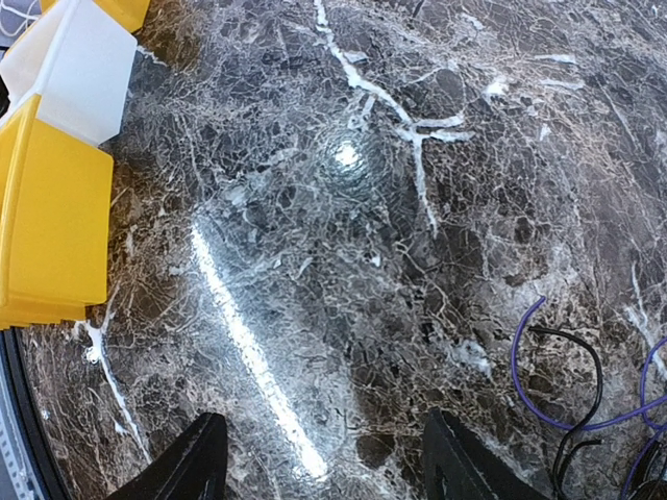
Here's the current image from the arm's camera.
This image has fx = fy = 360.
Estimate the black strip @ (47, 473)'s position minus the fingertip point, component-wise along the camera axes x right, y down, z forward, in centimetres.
(-22.9, 13.2, 9.9)
